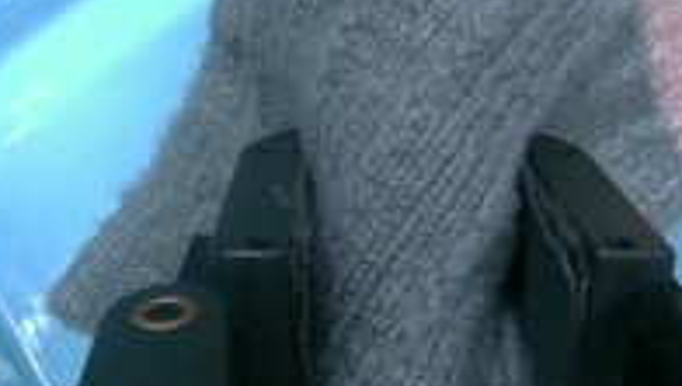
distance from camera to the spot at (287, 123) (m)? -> 0.110 m
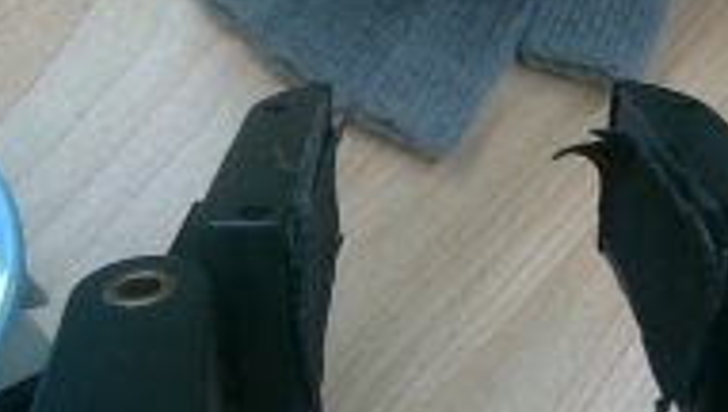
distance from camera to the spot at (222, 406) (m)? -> 0.075 m
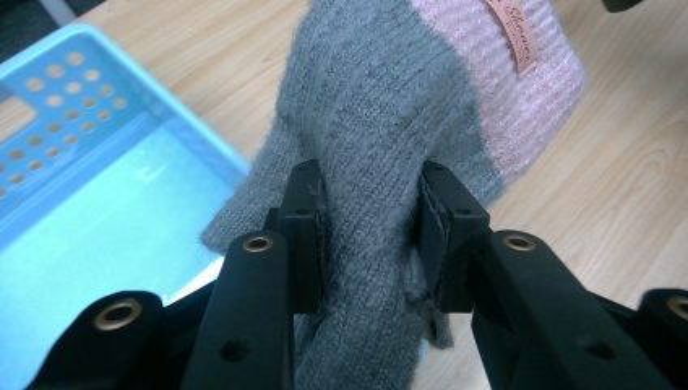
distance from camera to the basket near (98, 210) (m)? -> 0.271 m
